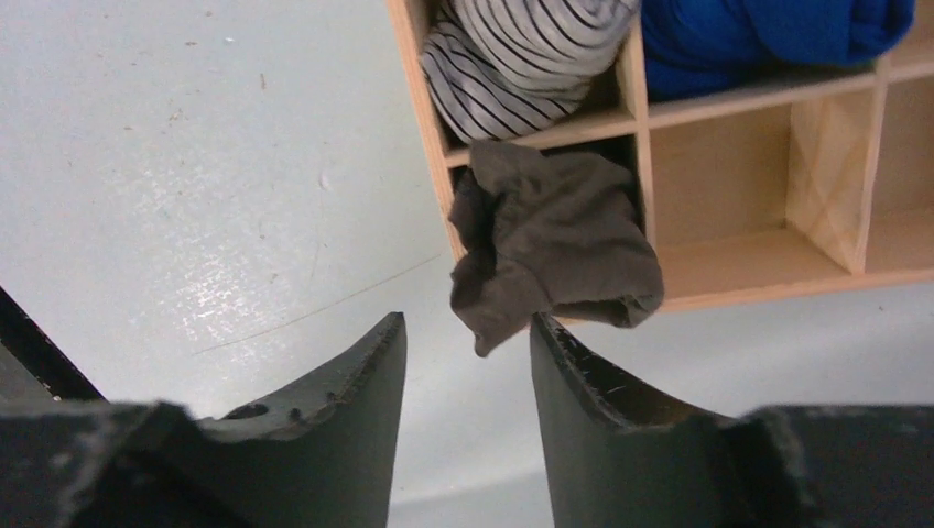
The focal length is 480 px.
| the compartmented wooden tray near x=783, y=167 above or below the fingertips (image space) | above |
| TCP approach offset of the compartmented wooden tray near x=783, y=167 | 3.5in |
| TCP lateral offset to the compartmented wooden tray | right 5.6in |
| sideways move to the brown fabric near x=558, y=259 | right 1.3in |
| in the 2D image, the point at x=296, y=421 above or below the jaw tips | below |
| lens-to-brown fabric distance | 6.9in |
